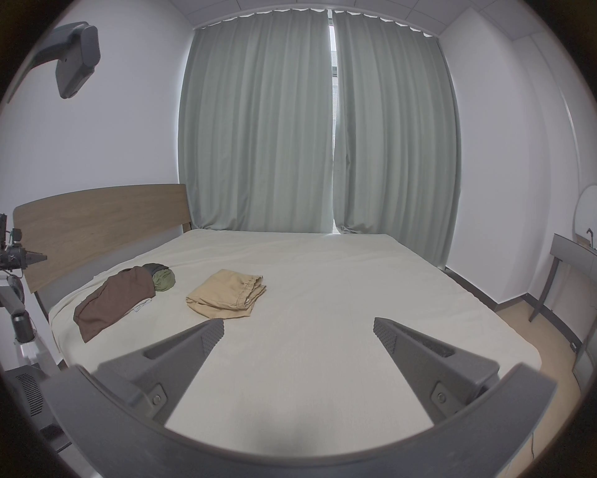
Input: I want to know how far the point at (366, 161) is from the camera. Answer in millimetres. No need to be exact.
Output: approximately 1230 millimeters
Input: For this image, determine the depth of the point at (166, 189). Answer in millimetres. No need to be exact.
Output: approximately 1139 millimeters
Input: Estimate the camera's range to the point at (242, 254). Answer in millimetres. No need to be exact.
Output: approximately 945 millimeters
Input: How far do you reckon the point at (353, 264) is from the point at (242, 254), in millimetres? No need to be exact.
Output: approximately 647 millimeters
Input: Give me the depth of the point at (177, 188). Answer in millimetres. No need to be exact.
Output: approximately 1271 millimeters
